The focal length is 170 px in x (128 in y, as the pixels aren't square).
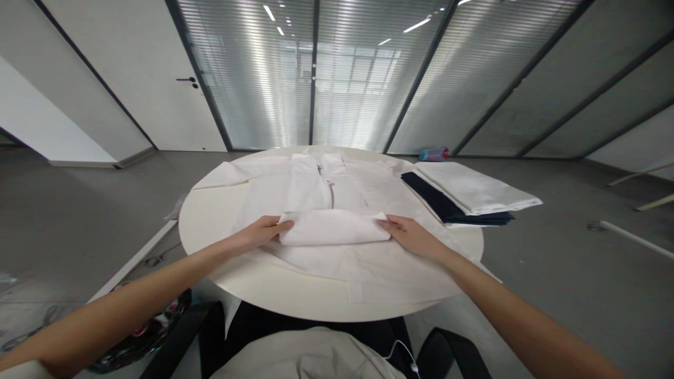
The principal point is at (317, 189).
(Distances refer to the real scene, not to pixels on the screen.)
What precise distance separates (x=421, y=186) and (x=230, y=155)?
8.174ft

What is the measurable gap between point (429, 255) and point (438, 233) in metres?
0.124

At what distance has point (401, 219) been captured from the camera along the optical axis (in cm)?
31.6

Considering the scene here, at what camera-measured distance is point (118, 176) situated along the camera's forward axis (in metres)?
1.974

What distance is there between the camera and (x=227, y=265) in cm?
29.9

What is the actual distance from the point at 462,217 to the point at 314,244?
32.9 cm

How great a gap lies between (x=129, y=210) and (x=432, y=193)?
2.538 meters

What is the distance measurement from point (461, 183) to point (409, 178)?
129 mm

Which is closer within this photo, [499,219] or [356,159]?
[499,219]

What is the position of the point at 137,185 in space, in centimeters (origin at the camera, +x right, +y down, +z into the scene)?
(-203.0, -6.7, 188.2)

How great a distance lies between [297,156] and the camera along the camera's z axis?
623 millimetres

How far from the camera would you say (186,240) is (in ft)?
1.153

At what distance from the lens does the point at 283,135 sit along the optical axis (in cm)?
525.9

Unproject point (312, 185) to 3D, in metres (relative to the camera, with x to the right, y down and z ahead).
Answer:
(-0.015, -0.016, 0.484)

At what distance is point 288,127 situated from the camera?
17.435 ft

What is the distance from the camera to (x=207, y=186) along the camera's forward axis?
0.493 metres

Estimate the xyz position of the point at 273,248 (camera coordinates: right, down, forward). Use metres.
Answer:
(-0.084, 0.151, 0.320)

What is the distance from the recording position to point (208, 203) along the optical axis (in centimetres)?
42.5

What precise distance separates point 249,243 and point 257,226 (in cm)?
4.1

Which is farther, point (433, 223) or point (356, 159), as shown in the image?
point (356, 159)
